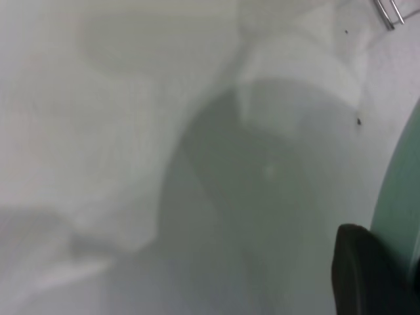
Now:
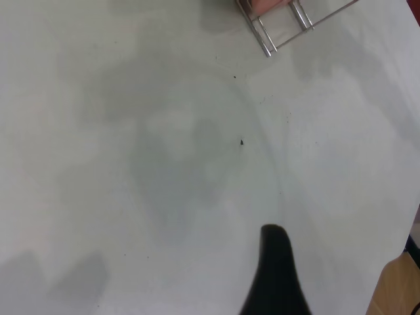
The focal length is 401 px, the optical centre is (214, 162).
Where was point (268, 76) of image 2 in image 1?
[381, 34]
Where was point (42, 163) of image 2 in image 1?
[102, 162]
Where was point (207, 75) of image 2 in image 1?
[309, 33]
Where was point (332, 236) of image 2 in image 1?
out of view
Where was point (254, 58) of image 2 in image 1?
[363, 11]
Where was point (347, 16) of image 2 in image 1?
out of view
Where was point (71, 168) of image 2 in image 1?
[143, 169]
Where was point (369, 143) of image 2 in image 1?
out of view
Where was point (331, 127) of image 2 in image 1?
out of view
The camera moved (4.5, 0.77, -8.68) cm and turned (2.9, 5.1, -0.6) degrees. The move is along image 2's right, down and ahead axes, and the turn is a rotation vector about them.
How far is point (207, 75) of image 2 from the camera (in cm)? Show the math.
Match in image 1: (309, 33)
Lens distortion: small
Without the rotation = (309, 33) rotated by (-2.9, -5.1, 0.6) degrees = (272, 58)
Shift in x = 272 - 207 = 65 px
Pixels from centre = 272 - 214 = 58 px
Depth = (focal length * move right - pixels from centre * move ahead) / shift = (401 * 4.5 - 58 * (-8.68)) / 65 = (1804.5 - (-503.44)) / 65 = 2307.94 / 65 = 35.5 cm
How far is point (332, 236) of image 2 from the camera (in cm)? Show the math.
Match in image 1: out of view, so can't triangulate
Depth: about 42.9 cm
